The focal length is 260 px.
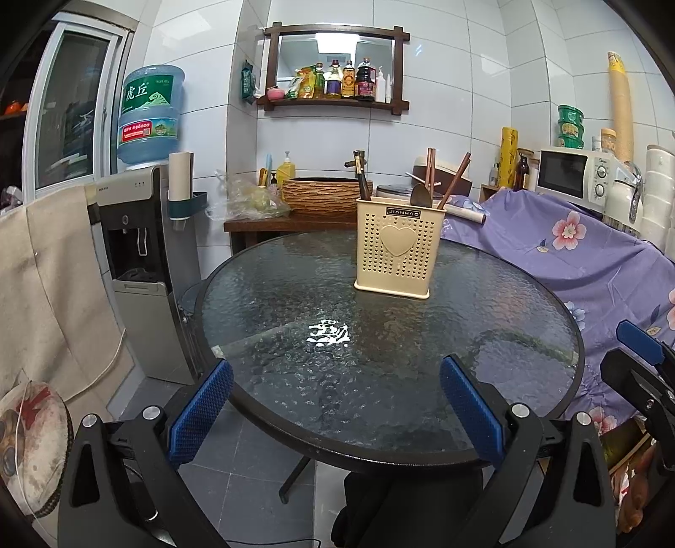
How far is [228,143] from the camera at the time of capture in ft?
2.795

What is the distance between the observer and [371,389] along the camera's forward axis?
9.87 inches

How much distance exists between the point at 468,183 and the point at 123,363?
1.825 m

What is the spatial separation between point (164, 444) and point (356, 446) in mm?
172

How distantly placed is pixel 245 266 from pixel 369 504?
506 millimetres

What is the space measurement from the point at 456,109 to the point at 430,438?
5.060ft

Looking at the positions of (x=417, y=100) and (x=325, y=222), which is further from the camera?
(x=417, y=100)

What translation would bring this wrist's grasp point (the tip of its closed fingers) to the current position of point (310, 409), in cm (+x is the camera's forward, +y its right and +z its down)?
(9.5, -2.5, 8.6)

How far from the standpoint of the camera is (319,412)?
22.3cm

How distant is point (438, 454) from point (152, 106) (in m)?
1.112

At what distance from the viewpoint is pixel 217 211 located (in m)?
0.931

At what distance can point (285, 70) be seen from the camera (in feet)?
3.316

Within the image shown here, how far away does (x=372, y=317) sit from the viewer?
1.235 ft

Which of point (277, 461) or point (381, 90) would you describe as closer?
point (277, 461)

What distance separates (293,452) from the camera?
77.9 centimetres

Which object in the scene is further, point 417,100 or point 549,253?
point 417,100

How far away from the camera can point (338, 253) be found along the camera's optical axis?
2.042 ft

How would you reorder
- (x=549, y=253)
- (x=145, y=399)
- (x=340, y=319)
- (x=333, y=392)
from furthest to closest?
(x=145, y=399) > (x=549, y=253) > (x=340, y=319) > (x=333, y=392)

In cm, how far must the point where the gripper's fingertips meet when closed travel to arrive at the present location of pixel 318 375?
15.5

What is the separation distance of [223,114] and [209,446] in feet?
4.170

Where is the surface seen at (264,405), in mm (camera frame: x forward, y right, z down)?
(225, -70, 119)

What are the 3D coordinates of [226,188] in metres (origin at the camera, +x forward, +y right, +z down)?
(0.911, -0.436, -0.375)

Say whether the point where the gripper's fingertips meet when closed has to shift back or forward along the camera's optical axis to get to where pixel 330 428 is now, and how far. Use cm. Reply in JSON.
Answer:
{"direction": "forward", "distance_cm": 7.6}

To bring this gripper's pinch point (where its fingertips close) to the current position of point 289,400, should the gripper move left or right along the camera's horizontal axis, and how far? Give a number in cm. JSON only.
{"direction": "left", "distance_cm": 4.7}

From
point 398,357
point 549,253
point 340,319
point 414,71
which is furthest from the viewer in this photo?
point 414,71

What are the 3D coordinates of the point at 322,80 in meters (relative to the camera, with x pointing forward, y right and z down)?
(0.986, -0.073, -1.002)

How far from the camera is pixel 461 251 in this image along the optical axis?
69.9 cm
